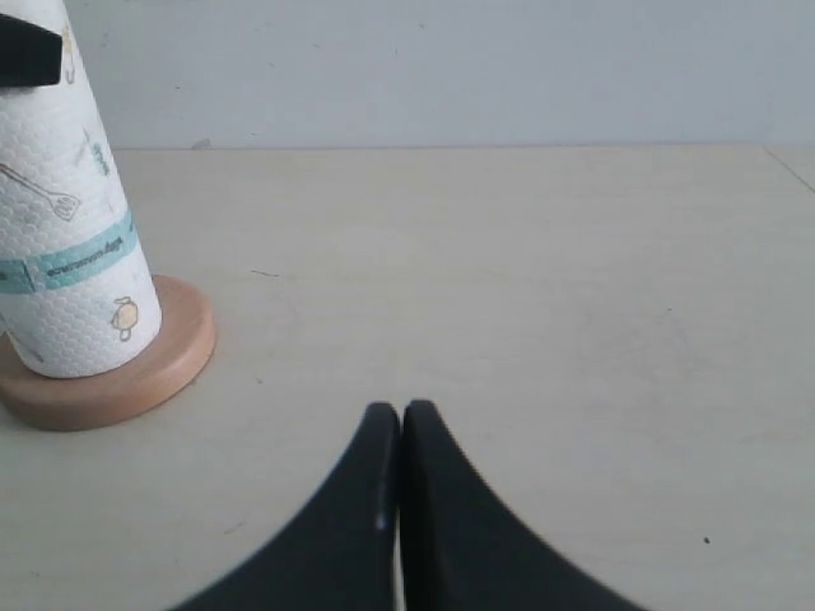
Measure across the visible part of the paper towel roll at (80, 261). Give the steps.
Actual span ≈ 17.3 cm
Edges: (80, 57), (80, 376)
Span in pixels = 376 − 57 = 319 px
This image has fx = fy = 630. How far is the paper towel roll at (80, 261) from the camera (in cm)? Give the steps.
Distance = focal length × actual span / span in pixels = 630 × 17.3 / 319 = 34.2 cm
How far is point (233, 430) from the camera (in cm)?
35.5
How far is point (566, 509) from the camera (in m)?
0.309
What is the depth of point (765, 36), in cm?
60.9
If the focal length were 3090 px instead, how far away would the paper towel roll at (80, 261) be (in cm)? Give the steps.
Distance = focal length × actual span / span in pixels = 3090 × 17.3 / 319 = 167.6 cm
